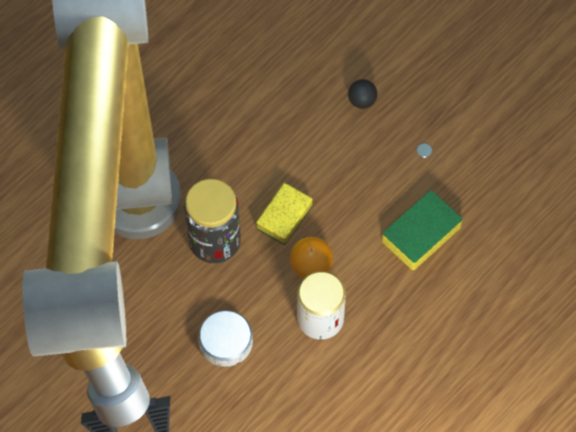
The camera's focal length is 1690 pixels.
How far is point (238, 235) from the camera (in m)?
2.711
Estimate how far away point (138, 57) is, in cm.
233.8
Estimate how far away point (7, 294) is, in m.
2.721
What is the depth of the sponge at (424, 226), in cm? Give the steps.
Physical size ≈ 11.8 cm
Edges: (395, 253), (448, 205)
Size in the image = √((448 − 395)² + (253 − 205)²) = 72 px
Distance = focal length × physical size ÷ size in the image = 1690 × 11.8 ÷ 72 = 277.0 cm
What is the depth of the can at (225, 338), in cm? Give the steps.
Physical size ≈ 8.7 cm
Edges: (225, 310), (225, 365)
Size in the image = 365 − 310 = 55 px
Distance = focal length × physical size ÷ size in the image = 1690 × 8.7 ÷ 55 = 267.3 cm
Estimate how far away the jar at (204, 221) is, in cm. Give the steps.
Physical size ≈ 8.1 cm
Edges: (186, 223), (238, 219)
Size in the image = √((238 − 186)² + (223 − 219)²) = 52 px
Distance = focal length × physical size ÷ size in the image = 1690 × 8.1 ÷ 52 = 263.2 cm
